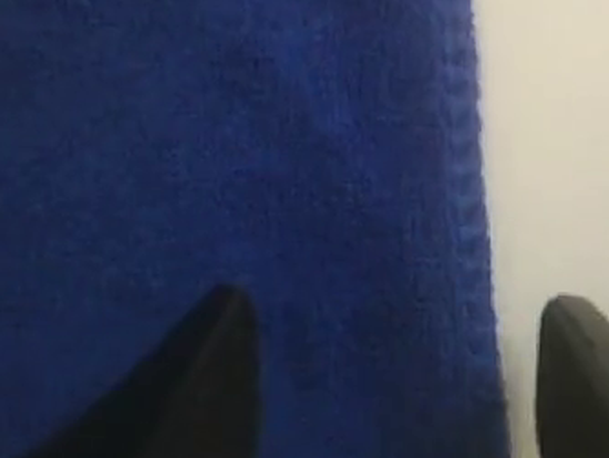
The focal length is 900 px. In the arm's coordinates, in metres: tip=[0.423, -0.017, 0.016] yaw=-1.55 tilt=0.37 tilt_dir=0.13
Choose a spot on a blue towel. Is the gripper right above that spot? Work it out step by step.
Blue towel: at (144, 41)
Going straight down, the gripper lands at: (394, 333)
Gap right in the image ≈ -0.039 m
Gap up in the image ≈ 0.045 m
Image right, in the arm's axes = (cos(yaw), sin(yaw)) = (cos(-1.55), sin(-1.55)) = (0.021, -1.000)
Image up, in the arm's axes = (-sin(yaw), cos(yaw)) = (1.000, 0.021)
Move = gap right × image right + gap up × image up = -0.039 × (0.021, -1.000) + 0.045 × (1.000, 0.021) = (0.044, 0.040) m
New position = tip + move = (0.423, -0.017) + (0.044, 0.040) = (0.467, 0.023) m
Length of the move = √(0.044² + 0.040²) = 0.059 m
Lined up (within 0.02 m)? 0.059 ≥ 0.02, so no
